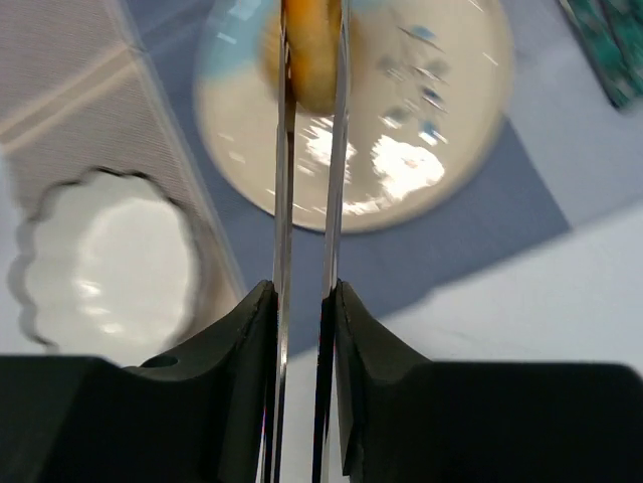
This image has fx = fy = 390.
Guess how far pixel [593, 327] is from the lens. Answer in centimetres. It's about 23.4 centimetres away.
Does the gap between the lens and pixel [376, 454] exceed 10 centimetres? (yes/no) No.
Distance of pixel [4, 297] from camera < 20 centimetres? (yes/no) No.
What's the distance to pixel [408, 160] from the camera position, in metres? Roughly 0.254 metres.
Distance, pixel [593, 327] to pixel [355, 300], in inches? They're about 7.5 inches apart.
